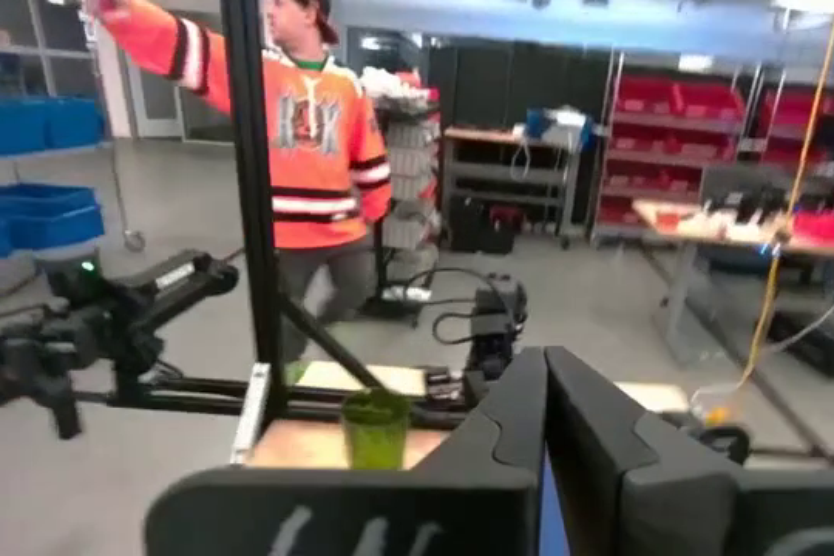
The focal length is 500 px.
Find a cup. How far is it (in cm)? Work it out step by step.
Position in the image: (374, 408)
Opposite edges: (343, 429), (408, 429)
Size in the image = 408 - 343 = 65 px
Physical size ≈ 8.0 cm
Distance from the camera = focal length × physical size / size in the image = 500 × 8.0 / 65 = 61.5 cm
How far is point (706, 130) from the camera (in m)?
3.767
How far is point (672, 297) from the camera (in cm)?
294.5
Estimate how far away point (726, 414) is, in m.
2.280
